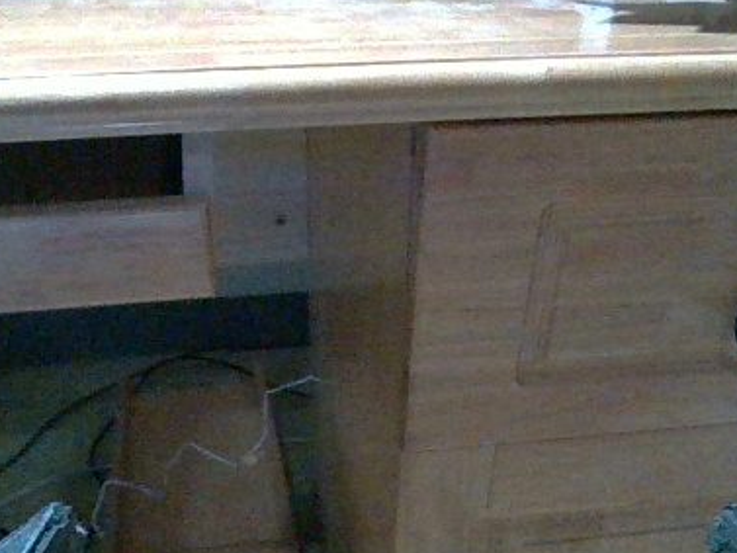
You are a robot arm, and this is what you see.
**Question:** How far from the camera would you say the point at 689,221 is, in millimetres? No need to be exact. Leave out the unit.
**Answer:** 412

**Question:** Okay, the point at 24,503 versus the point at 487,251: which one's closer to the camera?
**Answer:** point at 487,251

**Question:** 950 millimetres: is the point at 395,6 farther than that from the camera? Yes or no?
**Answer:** No

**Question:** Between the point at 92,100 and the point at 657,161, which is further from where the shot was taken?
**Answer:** point at 657,161

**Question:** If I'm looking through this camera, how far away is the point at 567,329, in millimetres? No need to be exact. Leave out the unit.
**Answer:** 431

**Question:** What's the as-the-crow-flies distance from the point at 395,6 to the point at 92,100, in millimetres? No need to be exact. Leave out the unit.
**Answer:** 249

